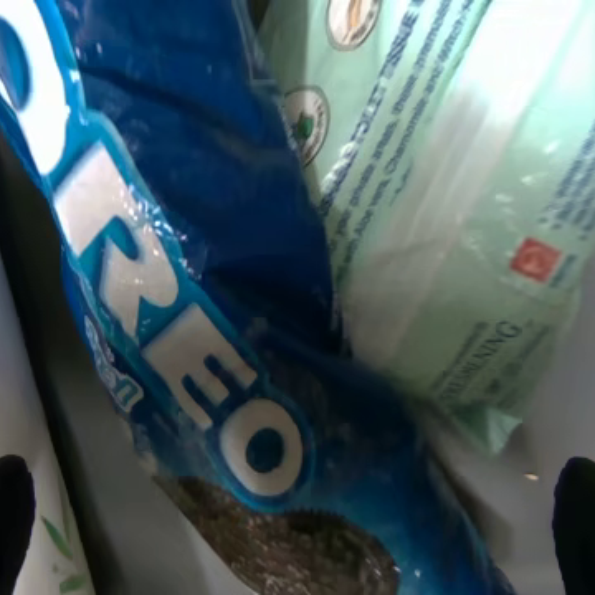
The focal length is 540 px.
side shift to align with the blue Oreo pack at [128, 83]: left 1.9 centimetres
